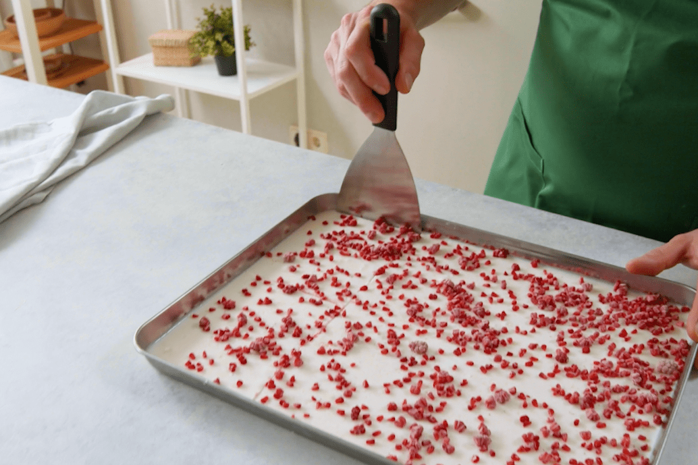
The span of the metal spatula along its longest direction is 22.1 cm.
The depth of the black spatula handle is 92.5 cm.
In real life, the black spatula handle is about 12.4 cm long.
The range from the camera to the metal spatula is 96.5 cm.
